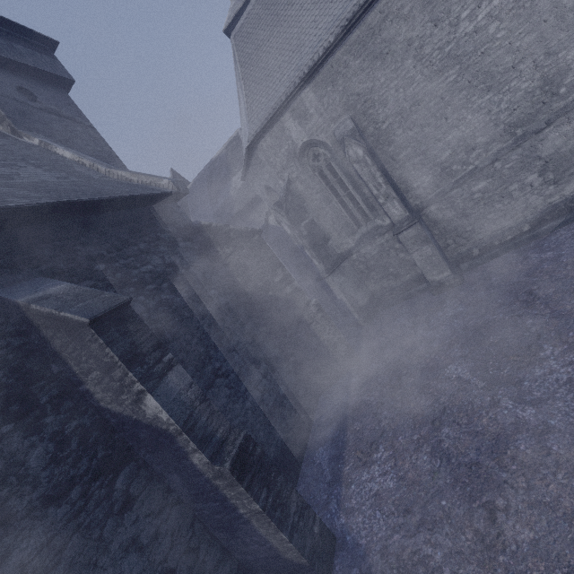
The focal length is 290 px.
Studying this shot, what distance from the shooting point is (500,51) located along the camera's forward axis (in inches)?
274

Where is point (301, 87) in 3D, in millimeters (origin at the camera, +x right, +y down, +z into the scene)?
(461, -6214, 8938)

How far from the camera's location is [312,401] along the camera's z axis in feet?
26.2

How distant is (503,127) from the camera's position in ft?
24.8

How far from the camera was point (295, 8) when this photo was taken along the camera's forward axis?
9.52 m

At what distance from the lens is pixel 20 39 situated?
9.77 metres

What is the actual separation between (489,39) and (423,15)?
5.60 ft

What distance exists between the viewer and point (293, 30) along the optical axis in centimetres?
946

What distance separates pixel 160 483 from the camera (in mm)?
4113

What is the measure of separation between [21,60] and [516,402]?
15.8 meters

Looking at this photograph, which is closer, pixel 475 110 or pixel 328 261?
pixel 475 110

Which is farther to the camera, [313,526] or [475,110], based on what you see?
[475,110]

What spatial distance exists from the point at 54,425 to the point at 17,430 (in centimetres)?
35

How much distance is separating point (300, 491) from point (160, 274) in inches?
210

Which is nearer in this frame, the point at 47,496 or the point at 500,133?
the point at 47,496

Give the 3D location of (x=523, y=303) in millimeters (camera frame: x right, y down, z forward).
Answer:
(4992, 350, 6062)

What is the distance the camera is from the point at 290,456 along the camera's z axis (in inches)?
247

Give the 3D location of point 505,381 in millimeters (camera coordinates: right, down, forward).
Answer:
(3656, 1584, 4805)

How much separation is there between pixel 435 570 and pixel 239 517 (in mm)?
2456

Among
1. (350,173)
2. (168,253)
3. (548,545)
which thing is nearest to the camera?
(548,545)

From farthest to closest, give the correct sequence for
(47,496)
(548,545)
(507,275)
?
1. (507,275)
2. (47,496)
3. (548,545)

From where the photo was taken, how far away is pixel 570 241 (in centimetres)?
674

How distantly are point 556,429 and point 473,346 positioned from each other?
7.66 feet
